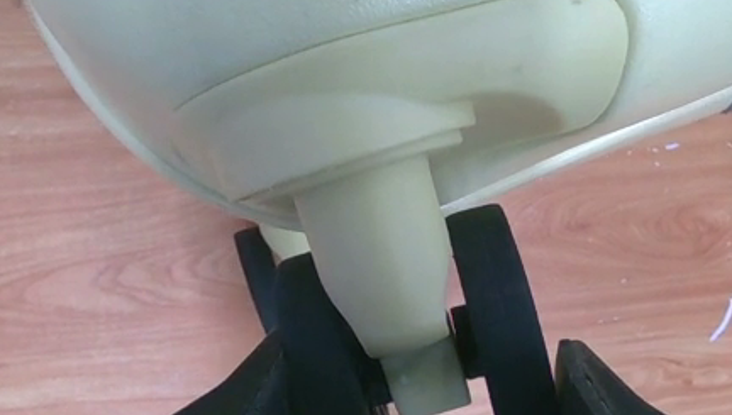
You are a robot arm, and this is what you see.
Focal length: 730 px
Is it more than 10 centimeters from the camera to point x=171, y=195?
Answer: yes
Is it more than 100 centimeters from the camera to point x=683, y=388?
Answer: no
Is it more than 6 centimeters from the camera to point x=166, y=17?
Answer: yes
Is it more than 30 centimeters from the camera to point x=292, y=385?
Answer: no
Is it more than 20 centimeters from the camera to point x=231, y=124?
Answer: no
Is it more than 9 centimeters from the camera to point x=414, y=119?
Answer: yes
